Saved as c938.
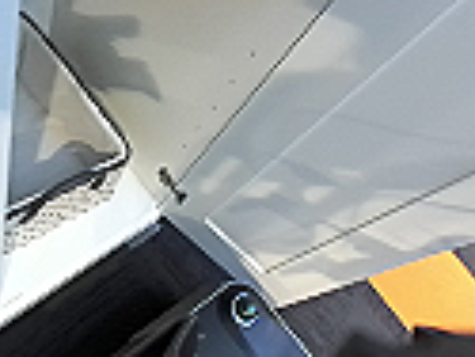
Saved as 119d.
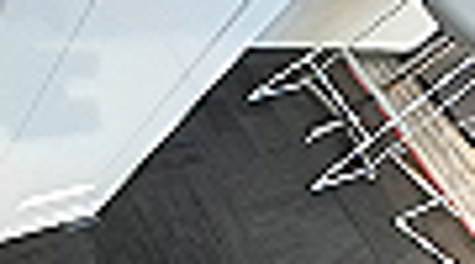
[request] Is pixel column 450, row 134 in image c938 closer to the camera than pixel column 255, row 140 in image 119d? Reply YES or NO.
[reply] YES
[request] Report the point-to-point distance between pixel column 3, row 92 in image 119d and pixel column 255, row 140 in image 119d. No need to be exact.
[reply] ~1450 mm
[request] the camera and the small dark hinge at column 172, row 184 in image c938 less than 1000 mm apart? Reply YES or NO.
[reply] YES
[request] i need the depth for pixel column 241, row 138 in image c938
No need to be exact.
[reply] ~593 mm
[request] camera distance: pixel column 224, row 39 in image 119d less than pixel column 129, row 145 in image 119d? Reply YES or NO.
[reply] YES
